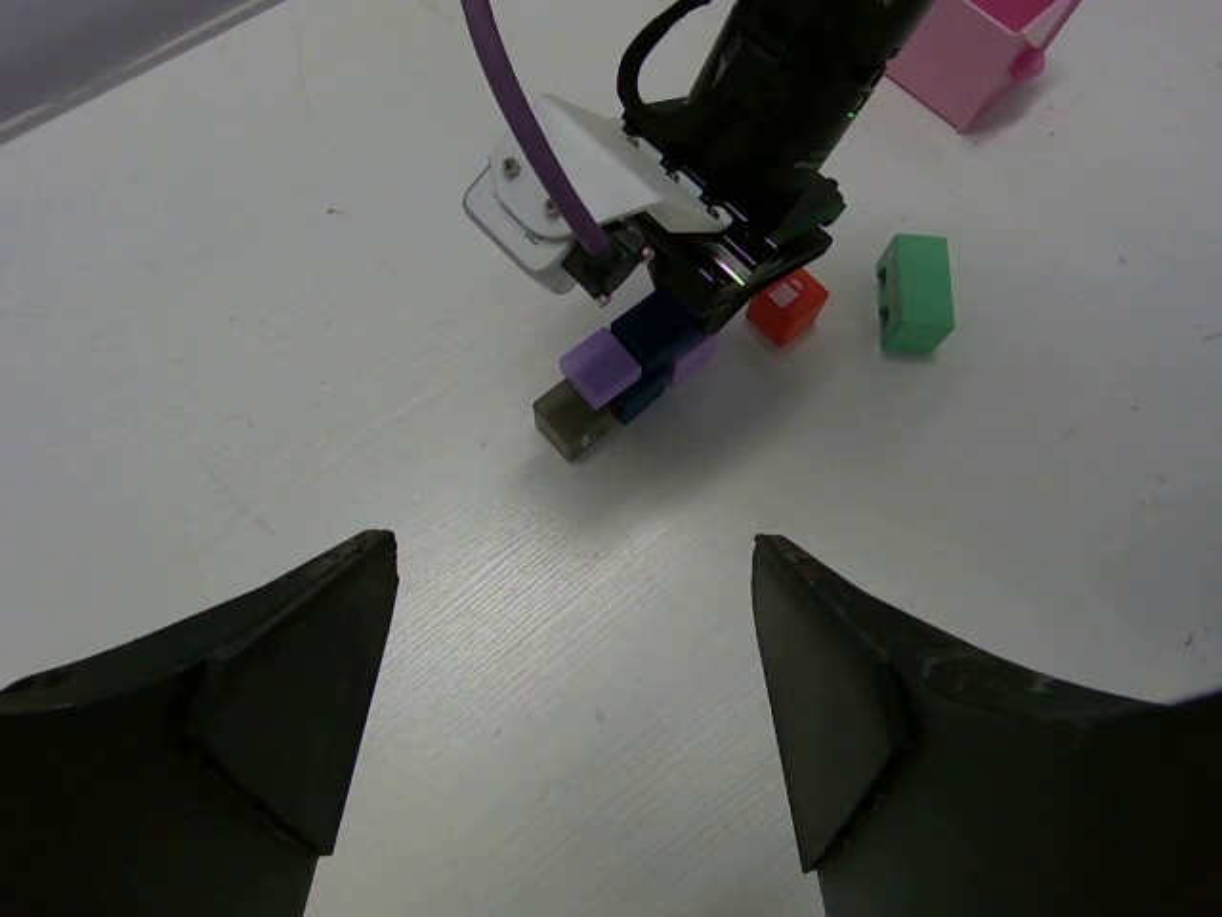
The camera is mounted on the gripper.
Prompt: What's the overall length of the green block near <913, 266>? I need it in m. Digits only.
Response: 0.067

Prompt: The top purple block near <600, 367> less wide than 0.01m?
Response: Nope.

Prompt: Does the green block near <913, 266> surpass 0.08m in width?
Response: Nope.

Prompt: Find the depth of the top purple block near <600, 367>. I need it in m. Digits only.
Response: 0.373

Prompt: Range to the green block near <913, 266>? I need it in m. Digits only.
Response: 0.412

